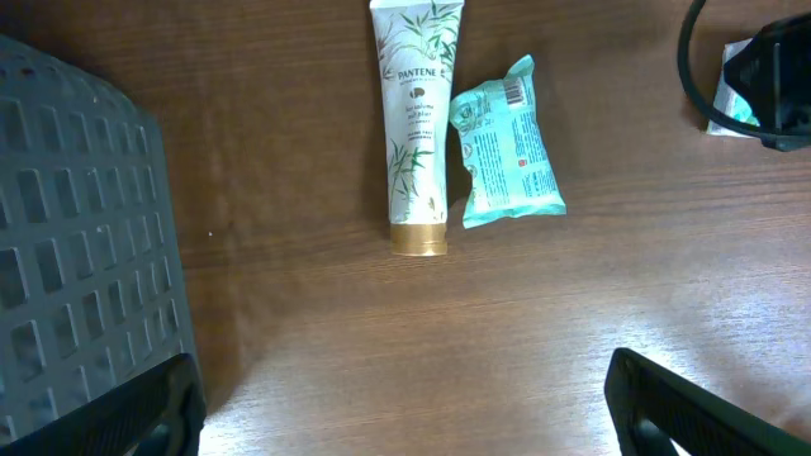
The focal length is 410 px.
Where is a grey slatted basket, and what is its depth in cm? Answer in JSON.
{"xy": [94, 305], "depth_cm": 24.2}
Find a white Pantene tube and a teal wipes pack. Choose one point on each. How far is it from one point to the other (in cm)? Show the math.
White Pantene tube: at (415, 23), depth ~ 32.7 cm
Teal wipes pack: at (513, 191), depth ~ 33.4 cm
Gap in the image plane ~ 15.6 cm
Depth gap = 33.4 - 32.7 = 0.7 cm
Total distance = sqrt(gap in the image plane**2 + depth gap**2) = sqrt(15.6**2 + 0.7**2) = 15.6 cm
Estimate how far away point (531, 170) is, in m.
0.326
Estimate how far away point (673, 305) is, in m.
0.390
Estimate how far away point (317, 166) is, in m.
0.367
